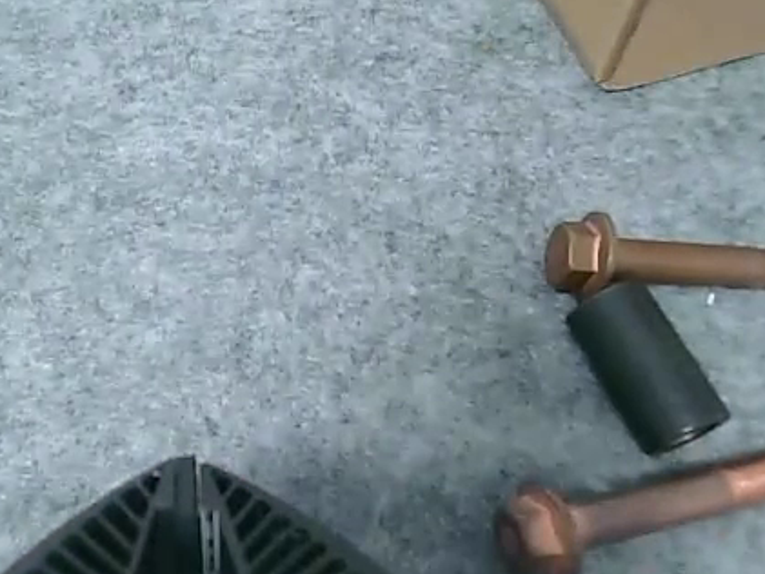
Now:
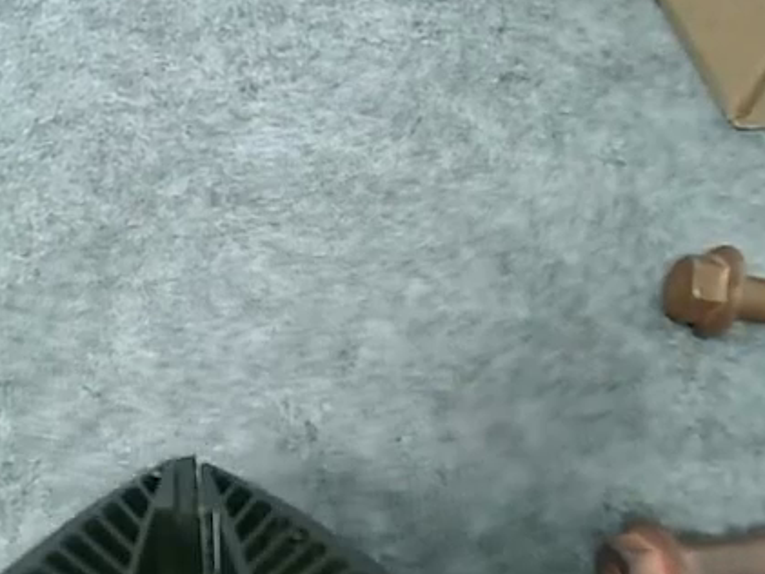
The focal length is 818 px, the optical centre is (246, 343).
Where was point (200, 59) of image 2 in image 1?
[76, 64]
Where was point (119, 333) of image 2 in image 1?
[9, 347]
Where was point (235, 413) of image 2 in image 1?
[133, 416]
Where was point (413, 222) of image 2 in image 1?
[299, 209]
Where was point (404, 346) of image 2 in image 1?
[296, 332]
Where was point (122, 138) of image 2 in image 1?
[1, 151]
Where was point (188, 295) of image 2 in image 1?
[77, 302]
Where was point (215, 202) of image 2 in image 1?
[100, 207]
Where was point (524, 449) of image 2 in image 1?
[419, 423]
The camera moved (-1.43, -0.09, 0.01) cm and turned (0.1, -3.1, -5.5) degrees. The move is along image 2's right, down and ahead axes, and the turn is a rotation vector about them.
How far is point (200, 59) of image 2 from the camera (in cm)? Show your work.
Match in image 1: (76, 64)
Lens distortion: small
Without the rotation = (76, 64) rotated by (-0.1, 3.1, 5.5) degrees = (149, 55)
Disparity in x = 149 - 200 = -51 px
Pixels from centre = 149 - 246 = -97 px
Depth = (focal length * move right - pixels from centre * move ahead) / disparity = (818 * (-1.43) - (-97) * 0.01) / (-51) = (-1169.74 - (-0.97)) / (-51) = -1168.77 / (-51) = 22.9 cm
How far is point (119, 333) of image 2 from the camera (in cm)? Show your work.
Match in image 1: (9, 347)
Lens distortion: small
Without the rotation = (9, 347) rotated by (-0.1, 3.1, 5.5) degrees = (57, 328)
Disparity in x = 57 - 119 = -62 px
Pixels from centre = 57 - 246 = -189 px
Depth = (focal length * move right - pixels from centre * move ahead) / disparity = (818 * (-1.43) - (-189) * 0.01) / (-62) = (-1169.74 - (-1.89)) / (-62) = -1167.85 / (-62) = 18.8 cm
